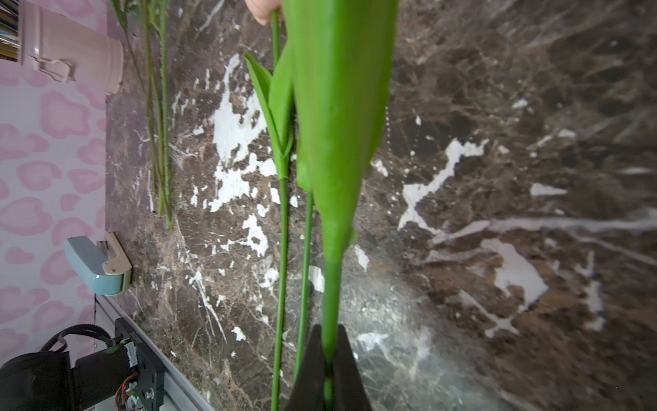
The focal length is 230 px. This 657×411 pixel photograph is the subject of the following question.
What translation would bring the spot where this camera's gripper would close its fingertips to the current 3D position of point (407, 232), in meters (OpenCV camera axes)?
(0.042, -0.038, 0.026)

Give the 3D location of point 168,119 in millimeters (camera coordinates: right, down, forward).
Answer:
(-207, -106, 301)

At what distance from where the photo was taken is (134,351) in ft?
1.140

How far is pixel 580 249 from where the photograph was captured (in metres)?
0.084

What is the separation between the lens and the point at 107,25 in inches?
19.15

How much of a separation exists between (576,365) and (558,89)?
96 mm

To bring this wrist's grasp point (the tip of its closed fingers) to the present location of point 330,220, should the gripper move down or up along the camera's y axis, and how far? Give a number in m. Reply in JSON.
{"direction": "up", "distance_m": 0.047}

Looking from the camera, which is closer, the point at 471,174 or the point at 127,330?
the point at 471,174

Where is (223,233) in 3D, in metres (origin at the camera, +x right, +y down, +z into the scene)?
(-0.100, 0.024, 0.225)

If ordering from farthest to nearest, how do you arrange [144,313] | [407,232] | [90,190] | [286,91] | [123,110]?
[90,190] → [123,110] → [144,313] → [286,91] → [407,232]

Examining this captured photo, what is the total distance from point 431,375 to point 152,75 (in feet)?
1.453

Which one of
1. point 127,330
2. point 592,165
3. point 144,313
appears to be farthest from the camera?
point 127,330

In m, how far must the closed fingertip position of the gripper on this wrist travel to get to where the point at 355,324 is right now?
0.050

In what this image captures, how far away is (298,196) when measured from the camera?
16.6cm

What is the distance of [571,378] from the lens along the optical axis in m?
0.085

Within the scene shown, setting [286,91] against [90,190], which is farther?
[90,190]

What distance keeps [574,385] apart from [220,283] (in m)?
0.245

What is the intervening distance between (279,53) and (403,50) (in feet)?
0.331

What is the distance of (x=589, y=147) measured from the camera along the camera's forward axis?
3.26 inches

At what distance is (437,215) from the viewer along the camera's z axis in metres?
0.112

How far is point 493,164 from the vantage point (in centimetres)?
9.9

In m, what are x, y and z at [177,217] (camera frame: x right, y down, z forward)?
(-0.184, 0.013, 0.285)

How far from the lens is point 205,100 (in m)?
0.245

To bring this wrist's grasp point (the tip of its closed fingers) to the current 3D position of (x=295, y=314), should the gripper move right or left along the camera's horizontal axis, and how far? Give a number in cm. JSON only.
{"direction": "left", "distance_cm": 2.3}

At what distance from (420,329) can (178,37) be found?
380 mm

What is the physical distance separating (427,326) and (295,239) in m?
0.096

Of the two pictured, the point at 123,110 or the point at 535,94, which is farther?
the point at 123,110
